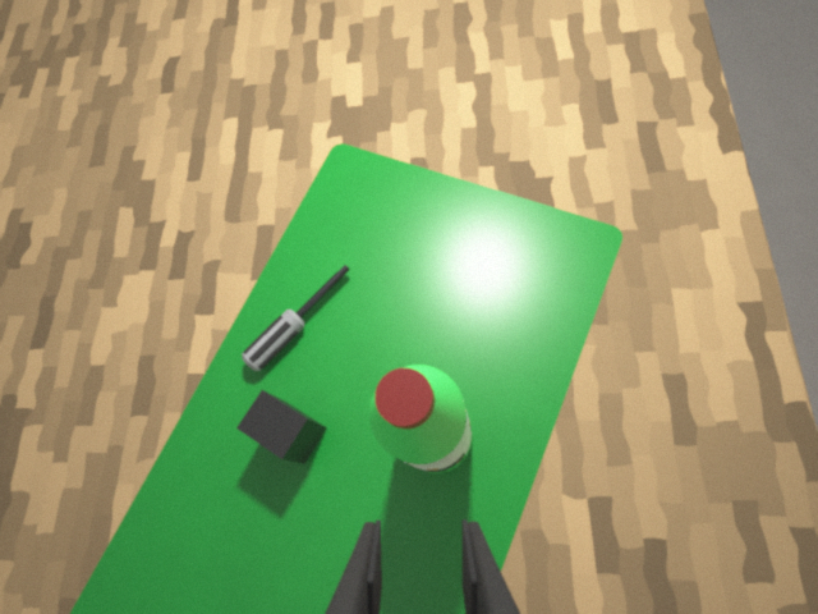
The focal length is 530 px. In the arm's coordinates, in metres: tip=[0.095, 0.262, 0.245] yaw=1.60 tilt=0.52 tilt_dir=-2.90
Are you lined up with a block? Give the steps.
Block: at (281, 427)
Spot straight below the gripper: (470, 517)
Offset right in the picture: about -0.135 m
Offset up in the picture: about 0.065 m
Picture right, in the arm's axes = (cos(yaw), sin(yaw)) = (cos(1.60), sin(1.60)) = (-0.029, 1.000)
Picture up, in the arm's axes = (-sin(yaw), cos(yaw)) = (-1.000, -0.029)
Move = offset right * picture right + offset up * picture up = -0.135 * (-0.029, 1.000) + 0.065 * (-1.000, -0.029) = (-0.061, -0.137) m
Target = tip + move = (0.095, 0.262) + (-0.061, -0.137) = (0.034, 0.125) m
Distance to move = sqrt((-0.061)^2 + (-0.137)^2) = 0.150 m
Lined up (within 0.02 m)? 0.150 >= 0.02, so no
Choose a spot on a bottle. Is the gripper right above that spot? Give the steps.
Bottle: at (412, 408)
Spot straight below the gripper: (470, 517)
Offset right in the picture: about -0.020 m
Offset up in the picture: about 0.057 m
Picture right, in the arm's axes = (cos(yaw), sin(yaw)) = (cos(1.60), sin(1.60)) = (-0.029, 1.000)
Picture up, in the arm's axes = (-sin(yaw), cos(yaw)) = (-1.000, -0.029)
Move = offset right * picture right + offset up * picture up = -0.020 * (-0.029, 1.000) + 0.057 * (-1.000, -0.029) = (-0.056, -0.022) m
Target = tip + move = (0.095, 0.262) + (-0.056, -0.022) = (0.039, 0.240) m
Distance to move = sqrt((-0.056)^2 + (-0.022)^2) = 0.060 m
Lined up (within 0.02 m)? 0.060 >= 0.02, so no
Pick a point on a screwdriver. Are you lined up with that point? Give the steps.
Screwdriver: at (285, 328)
Spot straight below the gripper: (470, 517)
Offset right in the picture: about -0.150 m
Offset up in the picture: about 0.153 m
Picture right, in the arm's axes = (cos(yaw), sin(yaw)) = (cos(1.60), sin(1.60)) = (-0.029, 1.000)
Picture up, in the arm's axes = (-sin(yaw), cos(yaw)) = (-1.000, -0.029)
Move = offset right * picture right + offset up * picture up = -0.150 * (-0.029, 1.000) + 0.153 * (-1.000, -0.029) = (-0.149, -0.154) m
Target = tip + move = (0.095, 0.262) + (-0.149, -0.154) = (-0.054, 0.108) m
Distance to move = sqrt((-0.149)^2 + (-0.154)^2) = 0.214 m
Lined up (within 0.02 m)? 0.214 >= 0.02, so no
